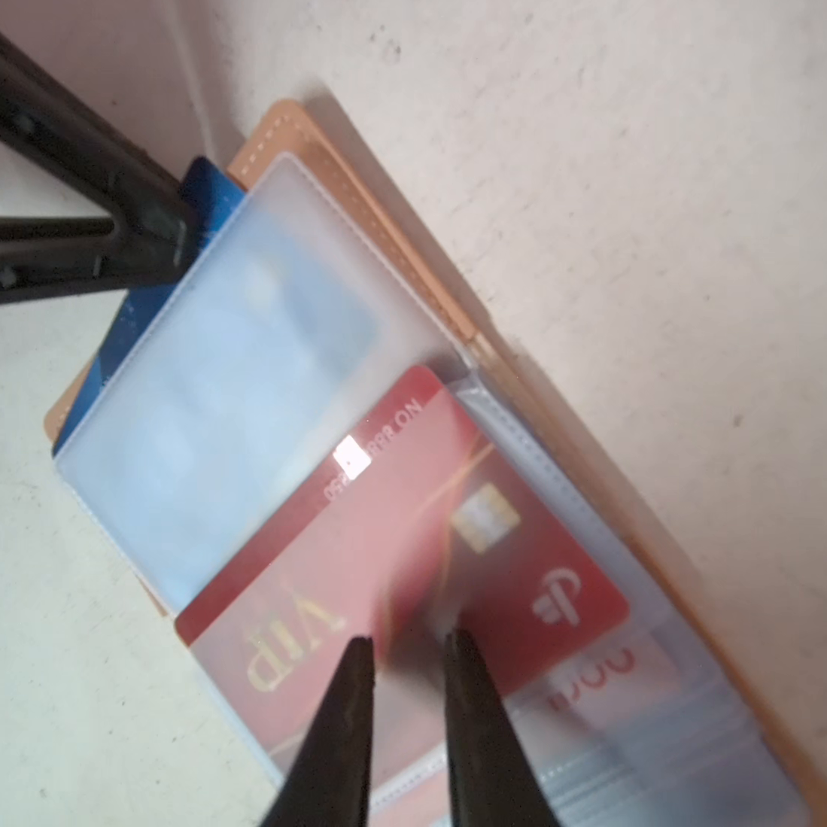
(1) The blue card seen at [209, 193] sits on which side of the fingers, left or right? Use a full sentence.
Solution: Relative to the end effector, the blue card seen at [209, 193] falls on the left.
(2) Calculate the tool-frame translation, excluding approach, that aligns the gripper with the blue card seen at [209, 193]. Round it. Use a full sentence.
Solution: To center the blue card seen at [209, 193] on the tool axis, the gripper moves 2 in to the left and 3 in up.
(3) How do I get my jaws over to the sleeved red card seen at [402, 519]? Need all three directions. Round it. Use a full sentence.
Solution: Using the gripper's own axes, the move from the fingertips to the sleeved red card seen at [402, 519] is 0 in to the left, 1 in up and 0 in forward.
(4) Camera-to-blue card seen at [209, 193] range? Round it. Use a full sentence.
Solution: The camera depth at the blue card seen at [209, 193] is 4 in.
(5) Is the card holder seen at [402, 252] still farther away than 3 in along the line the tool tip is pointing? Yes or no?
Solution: no
